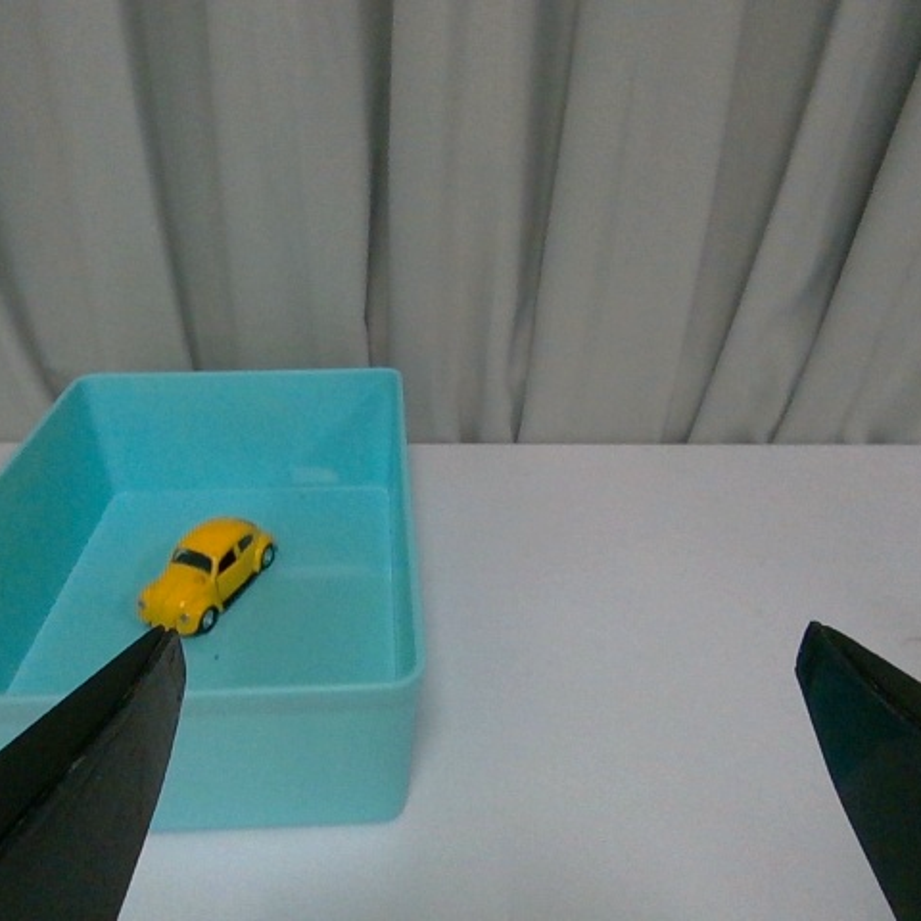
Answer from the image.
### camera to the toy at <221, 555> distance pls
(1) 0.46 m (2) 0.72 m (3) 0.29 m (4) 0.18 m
1

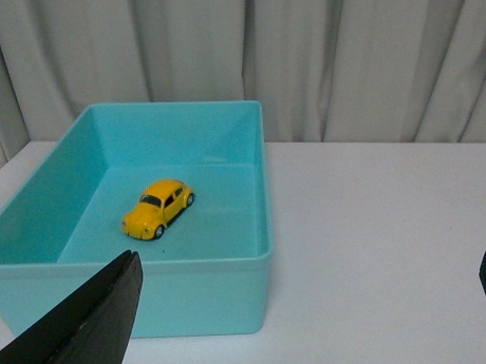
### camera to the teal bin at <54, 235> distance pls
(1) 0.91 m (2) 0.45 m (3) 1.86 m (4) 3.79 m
2

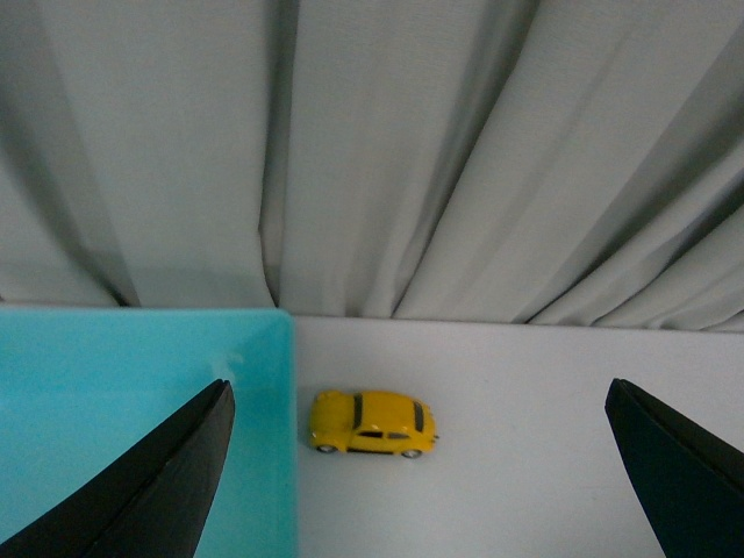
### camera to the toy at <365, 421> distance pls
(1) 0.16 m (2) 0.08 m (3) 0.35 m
3

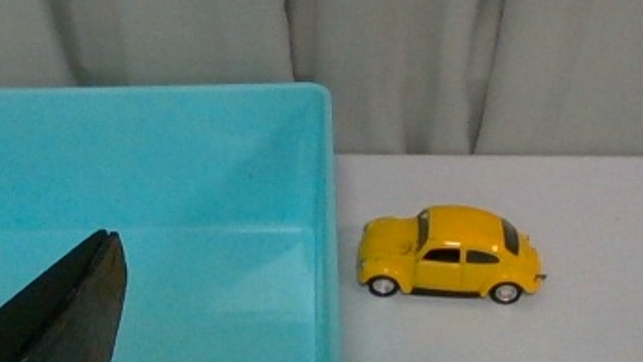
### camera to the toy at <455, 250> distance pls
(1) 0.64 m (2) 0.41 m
2

